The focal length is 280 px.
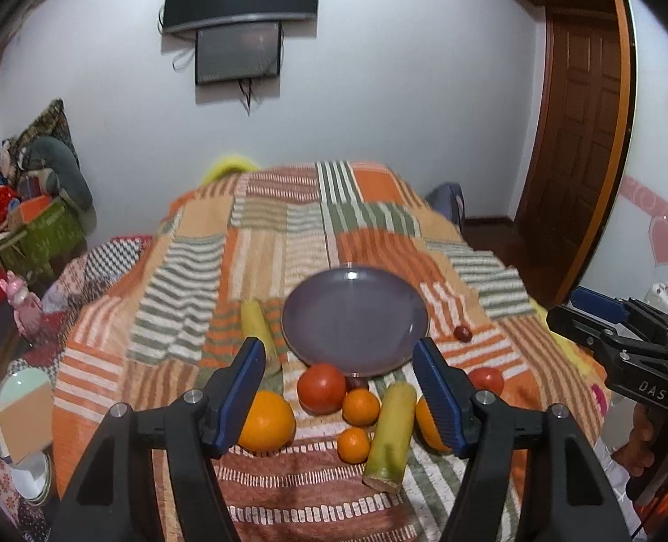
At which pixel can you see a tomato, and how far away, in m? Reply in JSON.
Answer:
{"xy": [321, 388], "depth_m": 0.243}

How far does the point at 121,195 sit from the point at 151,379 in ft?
4.518

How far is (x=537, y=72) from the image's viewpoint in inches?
48.91

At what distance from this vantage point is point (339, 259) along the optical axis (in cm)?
47.6

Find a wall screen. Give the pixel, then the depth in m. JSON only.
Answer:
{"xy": [238, 54], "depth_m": 0.883}

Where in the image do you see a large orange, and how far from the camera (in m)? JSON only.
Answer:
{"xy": [267, 421], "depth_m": 0.209}

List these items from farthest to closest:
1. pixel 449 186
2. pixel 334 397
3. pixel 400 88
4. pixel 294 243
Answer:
pixel 449 186
pixel 400 88
pixel 294 243
pixel 334 397

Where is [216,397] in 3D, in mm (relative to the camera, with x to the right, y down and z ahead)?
(-36, 39, 73)

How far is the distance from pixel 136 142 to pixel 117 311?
1.214 meters

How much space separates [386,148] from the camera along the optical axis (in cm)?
143.9

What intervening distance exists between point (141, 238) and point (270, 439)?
0.819 m

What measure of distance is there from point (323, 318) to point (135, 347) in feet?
0.868

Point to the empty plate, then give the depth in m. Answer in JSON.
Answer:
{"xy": [355, 321], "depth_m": 0.365}

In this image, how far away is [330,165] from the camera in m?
0.770

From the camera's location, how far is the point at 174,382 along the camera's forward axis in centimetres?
25.5

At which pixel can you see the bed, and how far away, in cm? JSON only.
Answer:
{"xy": [294, 233], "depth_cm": 55.1}

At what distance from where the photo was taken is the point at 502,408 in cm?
6.3

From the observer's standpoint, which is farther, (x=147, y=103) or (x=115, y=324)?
(x=147, y=103)

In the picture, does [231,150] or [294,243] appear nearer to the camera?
[294,243]

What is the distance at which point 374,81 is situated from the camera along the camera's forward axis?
1.187 metres

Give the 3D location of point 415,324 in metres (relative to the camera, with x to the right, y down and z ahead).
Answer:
(0.105, 0.069, 0.342)

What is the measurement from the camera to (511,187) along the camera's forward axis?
1.870m
